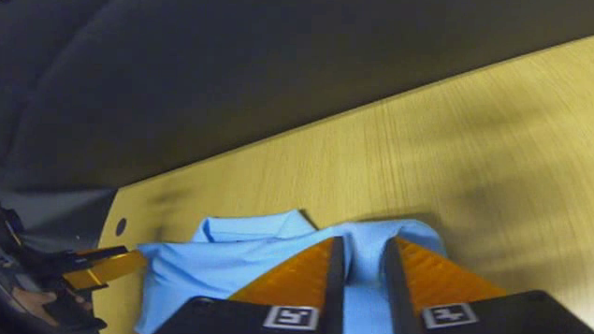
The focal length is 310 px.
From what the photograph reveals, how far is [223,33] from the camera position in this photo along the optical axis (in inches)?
8.55

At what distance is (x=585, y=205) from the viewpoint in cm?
13.3

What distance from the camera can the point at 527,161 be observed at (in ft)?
0.59

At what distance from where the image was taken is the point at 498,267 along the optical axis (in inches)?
6.28

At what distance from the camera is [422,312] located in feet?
0.23

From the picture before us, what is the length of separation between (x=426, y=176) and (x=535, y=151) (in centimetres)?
9.6

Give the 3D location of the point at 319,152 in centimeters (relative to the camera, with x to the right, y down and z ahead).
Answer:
(2.5, -1.9, 33.6)

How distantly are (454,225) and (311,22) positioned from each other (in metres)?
0.21

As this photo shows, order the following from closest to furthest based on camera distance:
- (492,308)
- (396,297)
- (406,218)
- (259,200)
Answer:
(492,308) → (396,297) → (406,218) → (259,200)

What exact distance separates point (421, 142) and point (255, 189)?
8.12 inches

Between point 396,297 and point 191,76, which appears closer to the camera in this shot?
point 396,297

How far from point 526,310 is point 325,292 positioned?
2.54 inches

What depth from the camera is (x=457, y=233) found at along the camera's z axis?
0.19 metres

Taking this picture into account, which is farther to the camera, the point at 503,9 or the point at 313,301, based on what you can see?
the point at 503,9

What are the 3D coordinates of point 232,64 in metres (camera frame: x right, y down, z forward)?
(-0.063, -0.103, 0.255)

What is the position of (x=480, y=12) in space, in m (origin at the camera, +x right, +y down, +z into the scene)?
(0.151, -0.146, 0.184)

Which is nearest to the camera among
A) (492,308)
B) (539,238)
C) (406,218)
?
(492,308)

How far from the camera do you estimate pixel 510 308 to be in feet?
0.19

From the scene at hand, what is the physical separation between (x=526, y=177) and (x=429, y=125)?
0.11 m

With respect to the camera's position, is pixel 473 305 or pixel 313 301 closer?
pixel 473 305

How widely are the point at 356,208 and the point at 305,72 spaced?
151 millimetres

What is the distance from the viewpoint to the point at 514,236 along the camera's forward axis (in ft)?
0.53

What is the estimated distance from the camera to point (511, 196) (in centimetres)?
17.8
